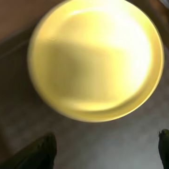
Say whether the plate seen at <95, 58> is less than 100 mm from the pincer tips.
Nope.
